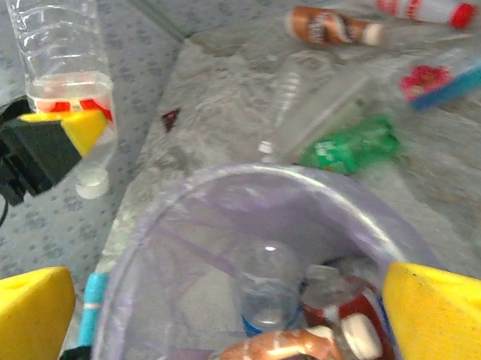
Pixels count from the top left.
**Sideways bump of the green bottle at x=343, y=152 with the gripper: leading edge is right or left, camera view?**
Right

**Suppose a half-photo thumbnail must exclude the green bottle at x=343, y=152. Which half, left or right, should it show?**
Left

